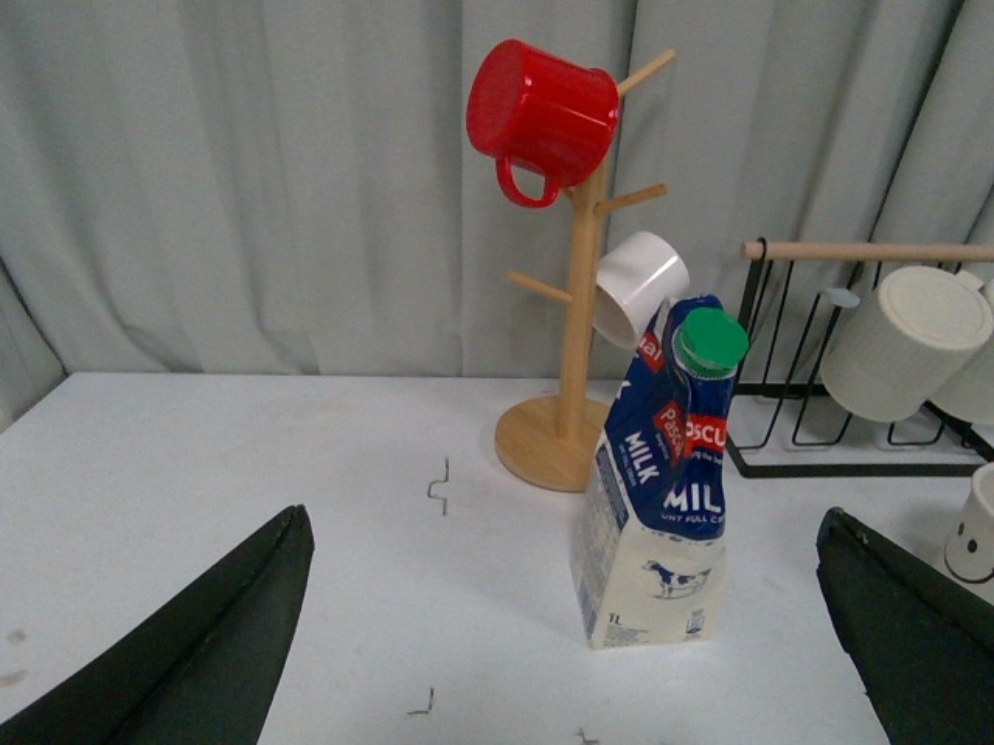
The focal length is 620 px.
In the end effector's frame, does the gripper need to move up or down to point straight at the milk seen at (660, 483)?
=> Down.
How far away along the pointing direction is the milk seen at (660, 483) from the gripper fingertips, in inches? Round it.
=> About 7 in.
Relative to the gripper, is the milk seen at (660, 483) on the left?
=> Nope
